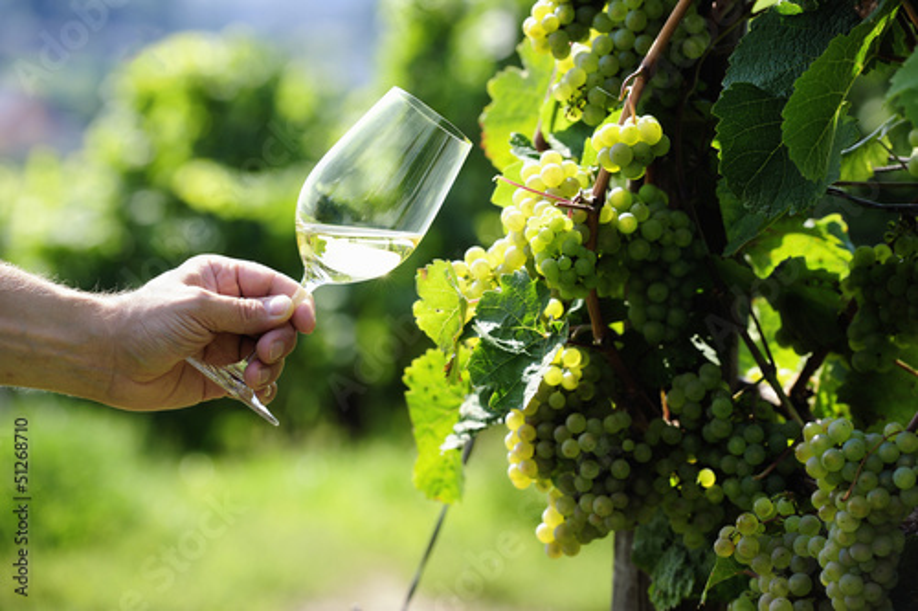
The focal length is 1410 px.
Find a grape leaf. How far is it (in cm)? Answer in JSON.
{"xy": [434, 426], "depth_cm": 84.2}
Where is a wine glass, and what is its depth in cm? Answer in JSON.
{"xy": [368, 206], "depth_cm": 78.9}
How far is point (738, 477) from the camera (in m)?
0.725
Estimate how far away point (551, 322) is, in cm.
72.3
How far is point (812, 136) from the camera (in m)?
0.666
